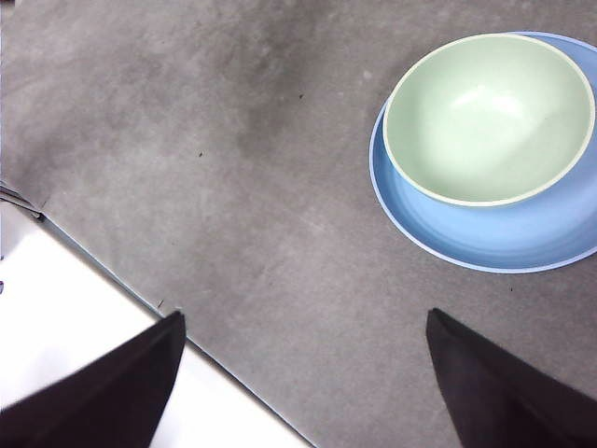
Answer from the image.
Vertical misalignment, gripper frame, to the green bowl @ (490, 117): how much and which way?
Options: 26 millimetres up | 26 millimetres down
26 millimetres up
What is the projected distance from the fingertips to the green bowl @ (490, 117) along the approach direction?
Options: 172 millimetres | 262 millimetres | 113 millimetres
262 millimetres
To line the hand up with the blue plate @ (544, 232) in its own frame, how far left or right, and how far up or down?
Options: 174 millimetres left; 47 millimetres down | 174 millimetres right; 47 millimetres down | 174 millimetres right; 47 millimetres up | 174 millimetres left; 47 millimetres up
174 millimetres right; 47 millimetres down
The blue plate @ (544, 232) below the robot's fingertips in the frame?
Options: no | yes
no
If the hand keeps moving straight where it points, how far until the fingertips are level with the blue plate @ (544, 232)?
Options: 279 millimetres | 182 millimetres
182 millimetres
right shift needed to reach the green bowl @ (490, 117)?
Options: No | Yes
Yes
